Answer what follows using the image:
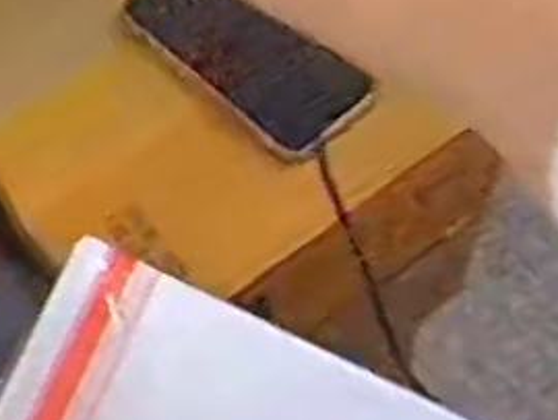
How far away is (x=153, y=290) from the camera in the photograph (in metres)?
0.530

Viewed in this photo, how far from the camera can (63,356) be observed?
524mm

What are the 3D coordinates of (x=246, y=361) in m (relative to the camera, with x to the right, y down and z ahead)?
(-0.014, 0.065, 0.535)

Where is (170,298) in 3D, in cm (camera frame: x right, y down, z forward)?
(-4.7, 3.9, 53.1)

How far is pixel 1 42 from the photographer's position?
28.93 inches

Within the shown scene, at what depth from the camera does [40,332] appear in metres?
0.527

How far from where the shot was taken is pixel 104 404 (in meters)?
0.523

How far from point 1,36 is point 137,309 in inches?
10.92

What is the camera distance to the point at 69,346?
0.525 metres

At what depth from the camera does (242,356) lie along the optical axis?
0.535 m

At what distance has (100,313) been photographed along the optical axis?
0.528 m

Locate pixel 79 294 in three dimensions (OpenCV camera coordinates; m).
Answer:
(-0.087, 0.037, 0.530)

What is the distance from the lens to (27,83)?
0.741m
